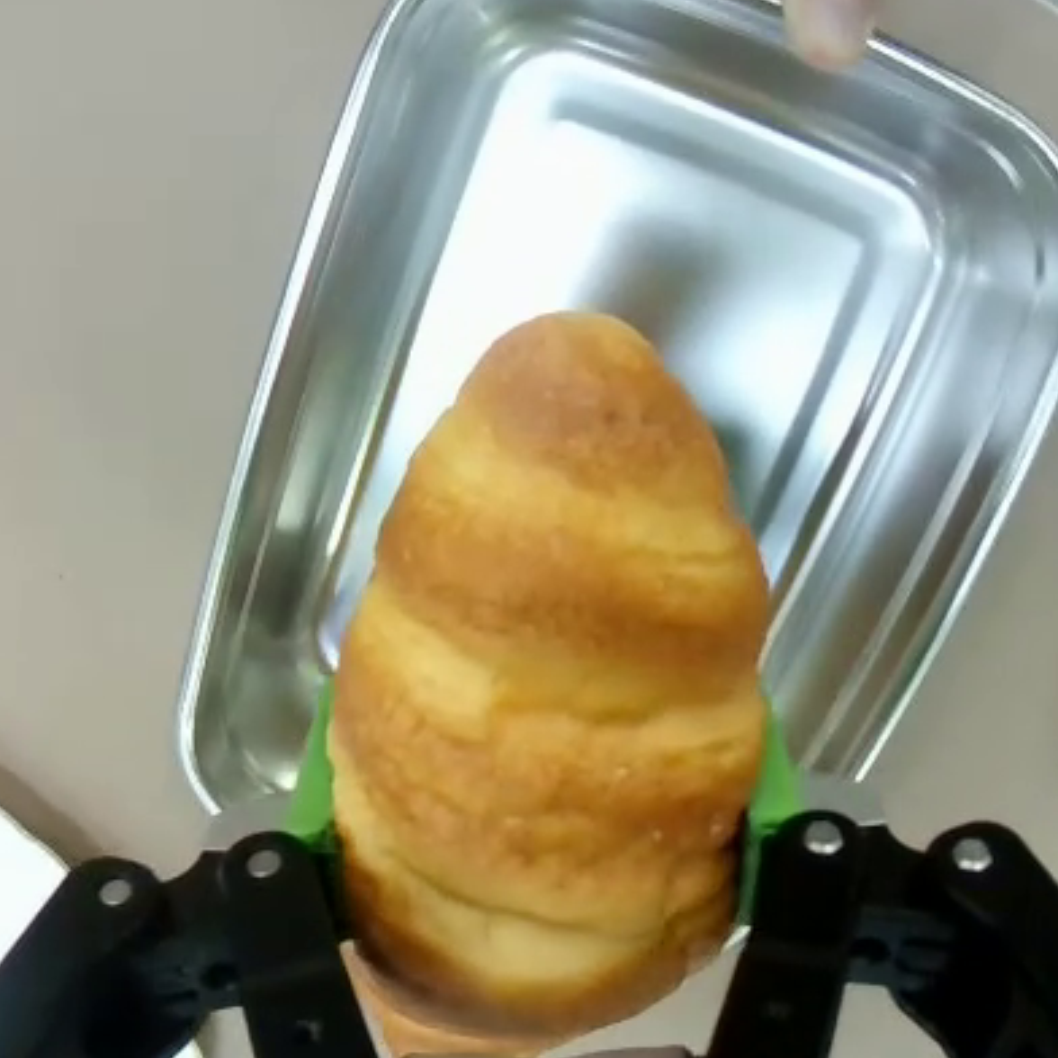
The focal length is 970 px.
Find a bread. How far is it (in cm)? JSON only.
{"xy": [551, 681], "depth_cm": 9.9}
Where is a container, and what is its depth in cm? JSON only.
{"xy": [924, 465], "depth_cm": 18.1}
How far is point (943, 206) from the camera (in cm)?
17.8
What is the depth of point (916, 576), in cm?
17.0
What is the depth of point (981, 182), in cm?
15.8
